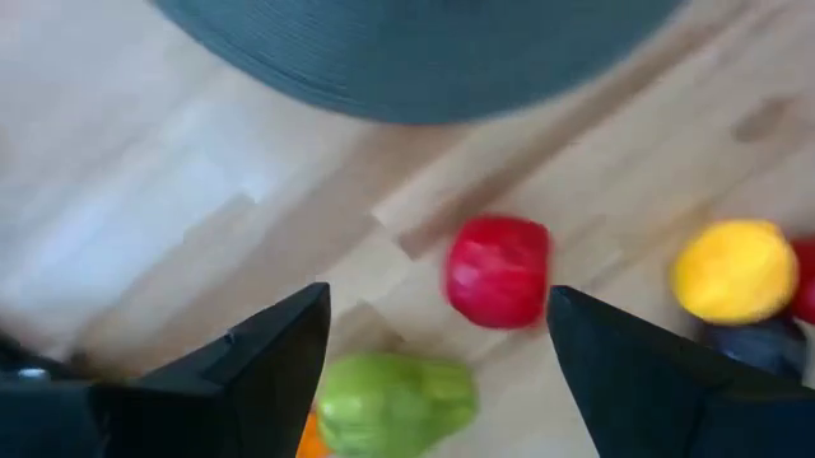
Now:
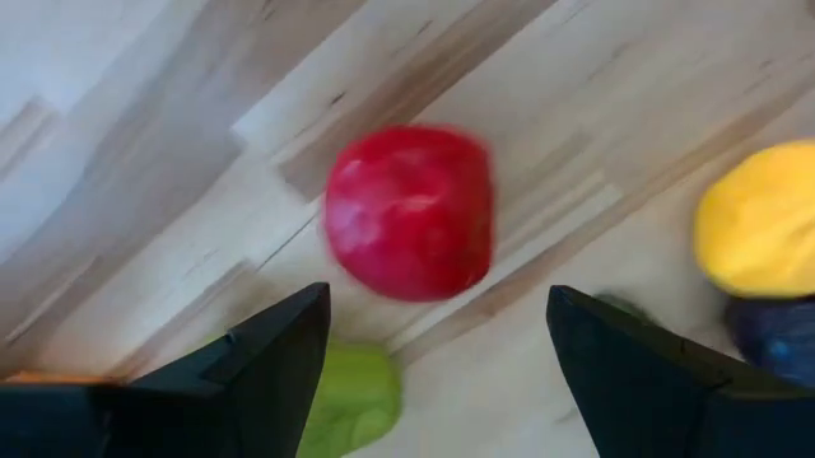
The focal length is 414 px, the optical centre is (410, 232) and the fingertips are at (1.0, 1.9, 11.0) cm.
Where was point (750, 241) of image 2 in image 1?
[710, 285]
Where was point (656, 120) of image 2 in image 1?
[646, 206]
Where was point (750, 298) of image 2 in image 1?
[715, 324]
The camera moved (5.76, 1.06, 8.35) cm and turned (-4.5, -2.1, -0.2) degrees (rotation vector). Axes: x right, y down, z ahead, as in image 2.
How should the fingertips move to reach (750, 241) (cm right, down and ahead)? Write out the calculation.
Match in image 1: (710, 285)
Lens distortion: small
Without the rotation = (710, 285) rotated by (4.5, 2.1, 0.2) degrees = (731, 254)
Shift in x = 731 − 750 = -19 px
Pixels from centre = 731 − 410 = 321 px
Depth = (focal length × move right − pixels from centre × move ahead) ÷ shift = (414 × 5.76 − 321 × 8.35) ÷ (-19) = (2384.64 − 2680.35) ÷ (-19) = -295.71 ÷ (-19) = 15.6 cm
Right of the camera ≈ 13.0 cm
Down from the camera ≈ 0.3 cm
From the fingertips = (right, down, depth) − fingertips = (13.0, 0.3, 15.6) − (1.0, 1.9, 11.0) = (12.0, -1.6, 4.6) cm
Is that point where the fingertips would close? no
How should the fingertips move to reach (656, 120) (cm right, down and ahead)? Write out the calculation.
Match in image 1: (646, 206)
Lens distortion: small
Without the rotation = (646, 206) rotated by (4.5, 2.1, 0.2) degrees = (669, 173)
Shift in y = 173 − 120 = 53 px
Pixels from centre = 173 − 232 = -59 px
Depth = (focal length × move down − pixels from centre × move ahead) ÷ shift = (414 × 1.06 − (-59) × 8.35) ÷ 53 = (438.84 − (-492.65)) ÷ 53 = 931.49 ÷ 53 = 17.6 cm
Right of the camera = (x − centre x) × depth ÷ focal length = (656 − 410) × 17.6 ÷ 414 = 10.5 cm
Down from the camera = (y − centre y) × depth ÷ focal length = (120 − 232) × 17.6 ÷ 414 = -4.8 cm
From the fingertips = (right, down, depth) − fingertips = (10.5, -4.8, 17.6) − (1.0, 1.9, 11.0) = (9.5, -6.7, 6.6) cm
Is that point where the fingertips would close? no
